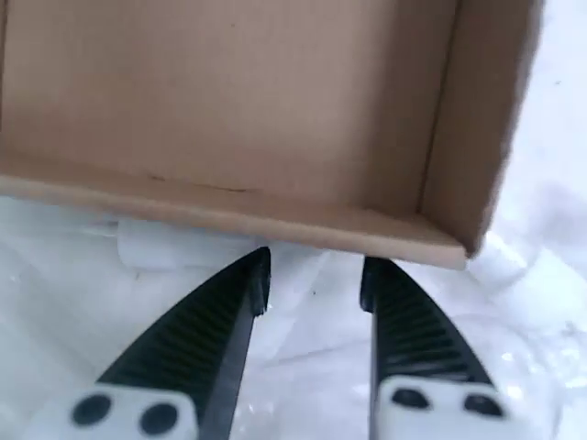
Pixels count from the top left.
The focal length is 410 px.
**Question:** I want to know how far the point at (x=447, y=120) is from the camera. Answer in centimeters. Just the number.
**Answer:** 12.8

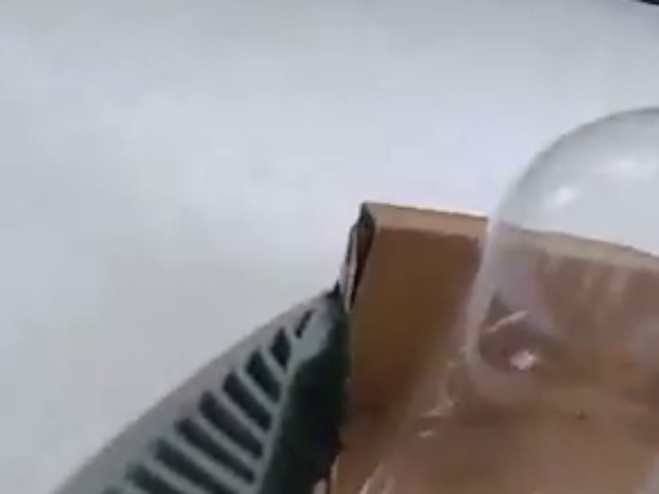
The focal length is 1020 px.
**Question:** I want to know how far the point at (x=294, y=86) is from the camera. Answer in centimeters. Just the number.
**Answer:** 23.7

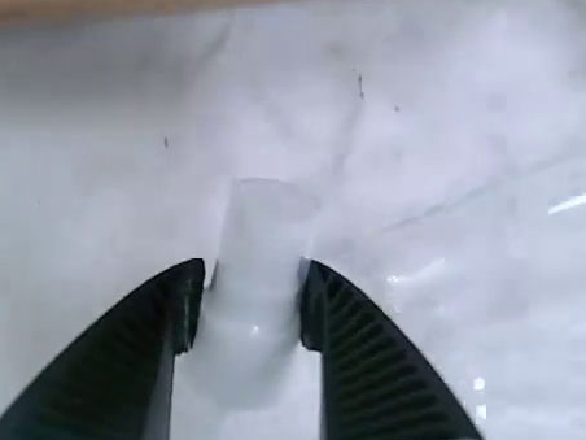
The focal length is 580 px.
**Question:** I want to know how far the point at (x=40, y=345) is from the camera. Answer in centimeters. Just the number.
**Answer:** 19.2

